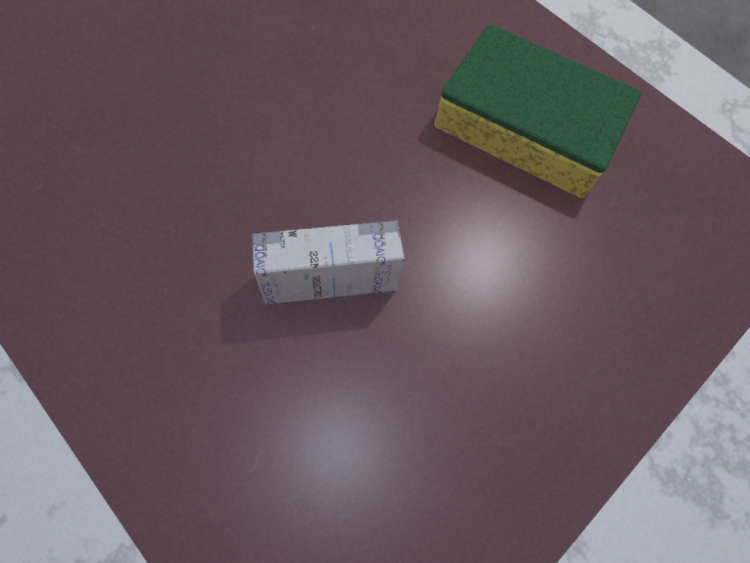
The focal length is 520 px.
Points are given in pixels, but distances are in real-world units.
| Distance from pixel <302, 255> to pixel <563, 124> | 170 mm |
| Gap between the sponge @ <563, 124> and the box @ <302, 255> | 94 mm |
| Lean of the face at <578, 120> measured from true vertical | 90° |
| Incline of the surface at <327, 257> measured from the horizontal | 0° |
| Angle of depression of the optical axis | 66° |
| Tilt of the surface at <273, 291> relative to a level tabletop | 90° |
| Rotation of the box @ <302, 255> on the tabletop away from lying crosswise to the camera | 8° |
